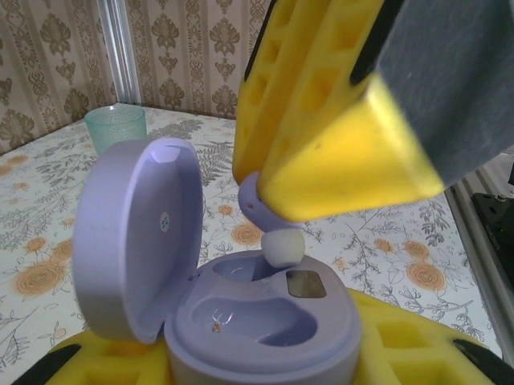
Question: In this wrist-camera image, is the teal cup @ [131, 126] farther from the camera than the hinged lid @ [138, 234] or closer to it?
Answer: farther

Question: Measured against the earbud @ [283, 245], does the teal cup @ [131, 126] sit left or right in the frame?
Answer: left

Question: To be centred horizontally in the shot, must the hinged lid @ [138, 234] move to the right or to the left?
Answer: right

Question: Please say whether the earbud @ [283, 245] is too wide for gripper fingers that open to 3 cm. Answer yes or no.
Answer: No

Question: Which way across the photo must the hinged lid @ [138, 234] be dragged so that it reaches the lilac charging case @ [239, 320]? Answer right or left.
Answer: right

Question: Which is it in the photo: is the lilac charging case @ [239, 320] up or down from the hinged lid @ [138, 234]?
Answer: down

